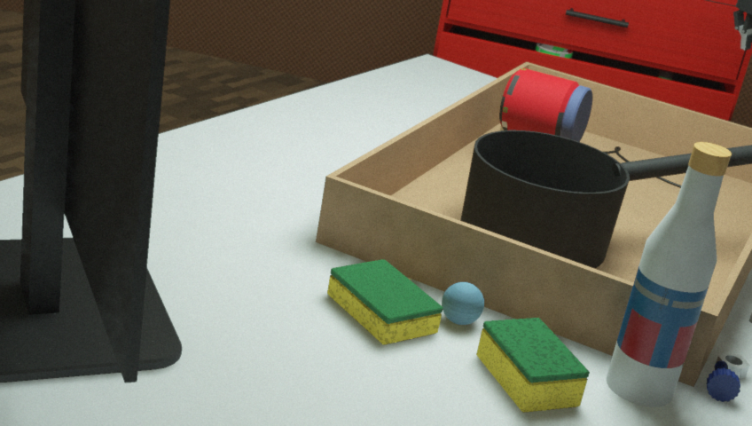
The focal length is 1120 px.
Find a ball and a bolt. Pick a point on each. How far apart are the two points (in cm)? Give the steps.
Ball: pixel (463, 303), depth ≈ 102.9 cm
Bolt: pixel (723, 382), depth ≈ 99.5 cm
Difference across the image ≈ 23.8 cm
Depth difference = 102.9 - 99.5 = 3.4 cm
Straight-line distance = √(difference across the image² + depth difference²) = √(23.8² + 3.4²) = 24.0 cm
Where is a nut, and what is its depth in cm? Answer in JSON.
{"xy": [735, 363], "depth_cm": 105.6}
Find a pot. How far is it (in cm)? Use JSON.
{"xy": [552, 209], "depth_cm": 114.2}
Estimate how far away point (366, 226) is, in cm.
112.5
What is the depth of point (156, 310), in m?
0.969
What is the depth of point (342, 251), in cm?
114.8
